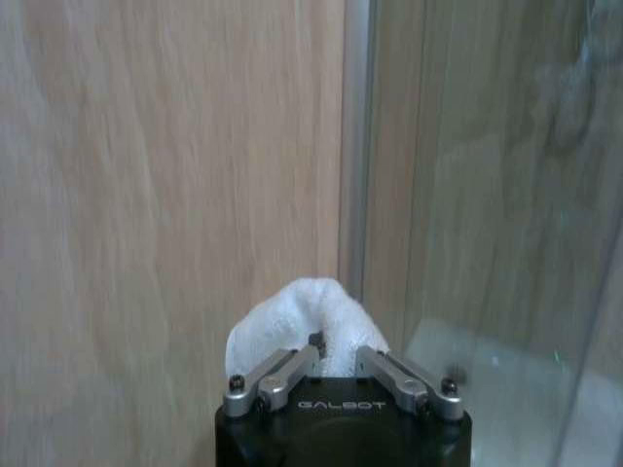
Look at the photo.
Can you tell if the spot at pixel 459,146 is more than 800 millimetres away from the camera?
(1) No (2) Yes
1

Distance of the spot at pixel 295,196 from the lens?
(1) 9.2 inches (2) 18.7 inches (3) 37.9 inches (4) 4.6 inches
2

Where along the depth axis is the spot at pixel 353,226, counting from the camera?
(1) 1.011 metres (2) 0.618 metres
2

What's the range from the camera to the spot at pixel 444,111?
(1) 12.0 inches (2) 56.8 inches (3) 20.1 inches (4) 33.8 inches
3

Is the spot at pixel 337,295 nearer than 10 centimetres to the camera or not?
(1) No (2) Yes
1

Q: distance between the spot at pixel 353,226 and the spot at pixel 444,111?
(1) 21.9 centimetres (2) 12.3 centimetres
1

